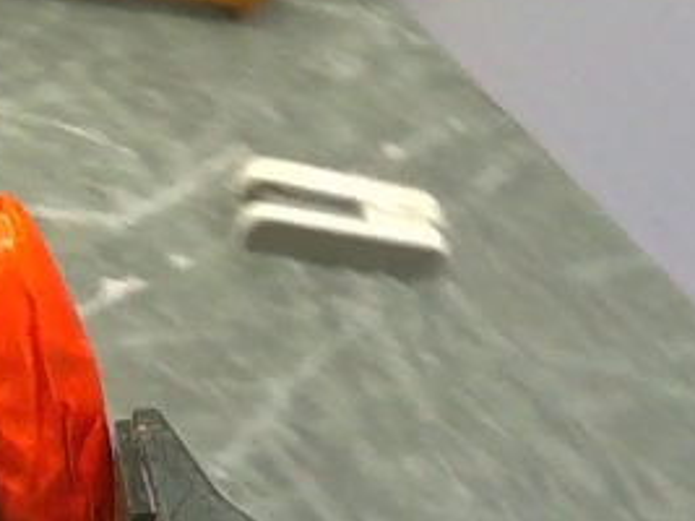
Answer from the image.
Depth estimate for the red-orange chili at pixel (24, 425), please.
12.5 cm
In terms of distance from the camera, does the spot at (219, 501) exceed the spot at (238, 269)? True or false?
False
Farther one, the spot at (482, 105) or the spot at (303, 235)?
The spot at (482, 105)
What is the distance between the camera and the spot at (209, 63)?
62.1 cm
